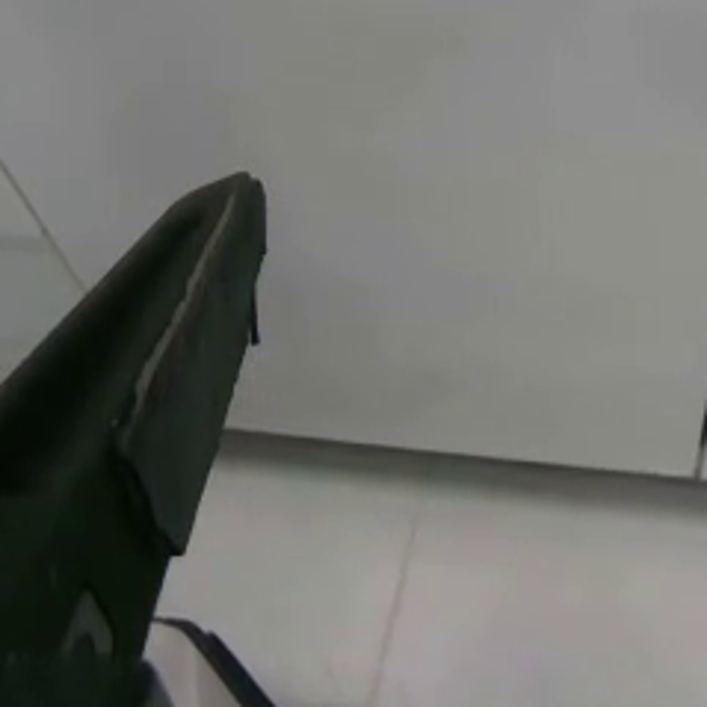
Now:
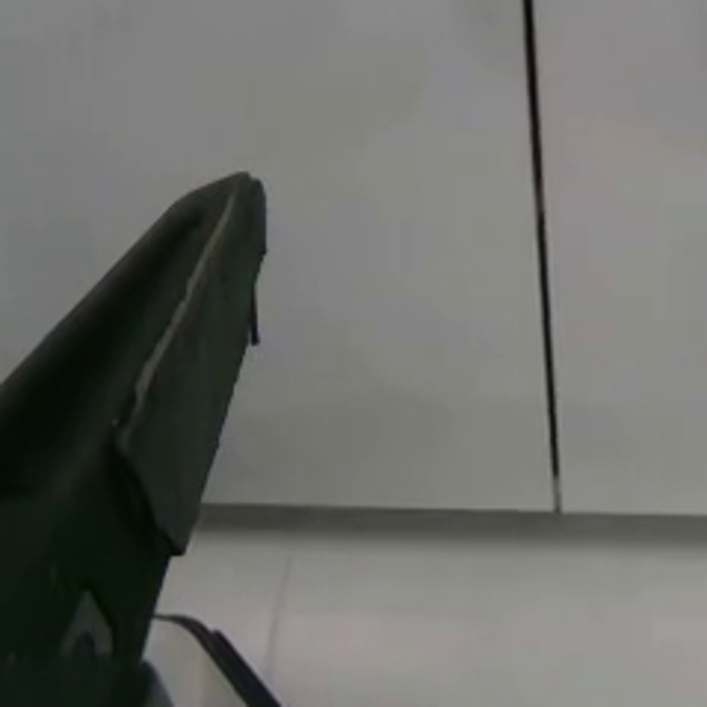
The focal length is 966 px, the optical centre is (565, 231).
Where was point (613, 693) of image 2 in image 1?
out of view
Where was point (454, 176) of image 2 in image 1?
[682, 130]
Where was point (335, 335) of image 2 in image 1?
[526, 283]
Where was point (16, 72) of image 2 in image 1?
[291, 2]
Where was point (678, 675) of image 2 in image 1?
out of view
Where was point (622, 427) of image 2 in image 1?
out of view
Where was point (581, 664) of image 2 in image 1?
[703, 633]
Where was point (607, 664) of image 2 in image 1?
out of view
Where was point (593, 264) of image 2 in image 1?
out of view
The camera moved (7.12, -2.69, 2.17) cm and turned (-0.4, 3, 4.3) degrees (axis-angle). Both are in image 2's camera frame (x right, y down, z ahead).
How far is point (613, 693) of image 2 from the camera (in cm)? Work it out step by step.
In image 1: out of view, so can't triangulate
Estimated depth ≈ 64.5 cm
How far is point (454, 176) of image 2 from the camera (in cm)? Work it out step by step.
In image 1: (682, 130)
Lens distortion: small
Corrected for the turn = (682, 130) rotated by (0.4, -3, -4.3) degrees = (623, 117)
Shift in x = 623 - 454 = 169 px
Pixels from centre = 623 - 565 = 58 px
Depth = (focal length × move right - pixels from centre × move ahead) / shift = (966 × 7.12 - 58 × 2.17) / 169 = (6877.92 - 125.86) / 169 = 6752.06 / 169 = 40.0 cm
